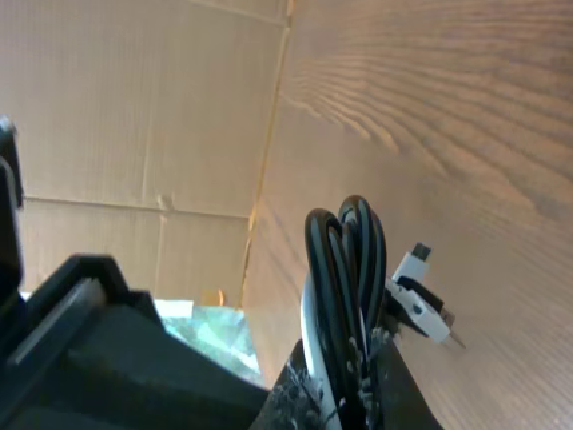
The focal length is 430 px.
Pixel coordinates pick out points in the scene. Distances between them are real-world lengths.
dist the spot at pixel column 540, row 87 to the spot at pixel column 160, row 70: 69 centimetres.
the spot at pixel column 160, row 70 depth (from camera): 79 centimetres.
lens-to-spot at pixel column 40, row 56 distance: 75 centimetres.
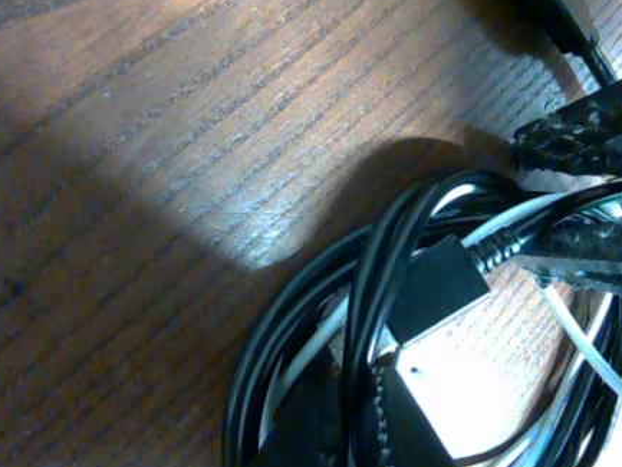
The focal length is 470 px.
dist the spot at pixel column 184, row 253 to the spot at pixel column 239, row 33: 4 centimetres.
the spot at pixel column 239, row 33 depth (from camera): 8 centimetres.
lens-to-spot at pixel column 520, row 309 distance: 13 centimetres.
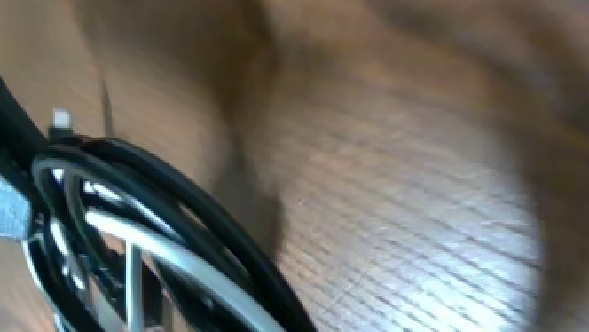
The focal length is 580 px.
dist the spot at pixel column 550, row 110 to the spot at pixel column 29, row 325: 28 centimetres.
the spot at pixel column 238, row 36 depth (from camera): 18 centimetres.
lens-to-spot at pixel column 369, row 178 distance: 15 centimetres.
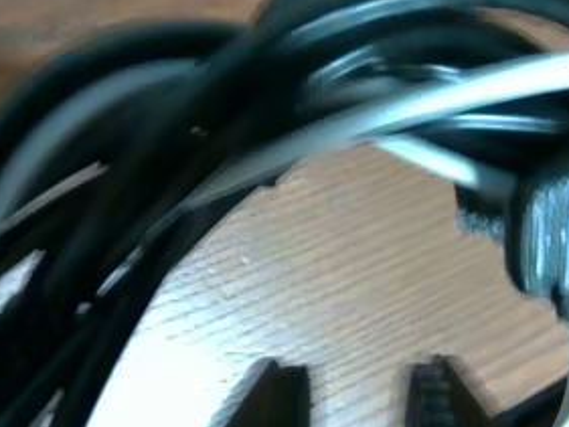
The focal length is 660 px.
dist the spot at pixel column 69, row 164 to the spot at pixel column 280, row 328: 18 centimetres.
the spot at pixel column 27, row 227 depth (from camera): 8 centimetres.
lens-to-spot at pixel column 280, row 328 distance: 24 centimetres.
